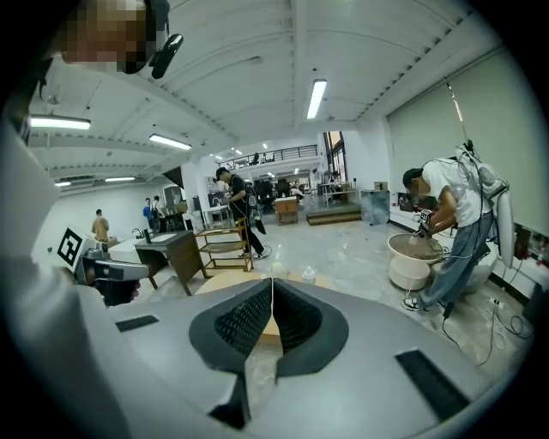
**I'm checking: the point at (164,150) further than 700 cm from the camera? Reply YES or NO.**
NO

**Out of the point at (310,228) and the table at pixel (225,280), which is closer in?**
The table at pixel (225,280)

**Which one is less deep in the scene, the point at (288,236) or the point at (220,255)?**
The point at (220,255)

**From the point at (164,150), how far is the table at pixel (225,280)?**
416 cm

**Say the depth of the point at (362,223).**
283 cm

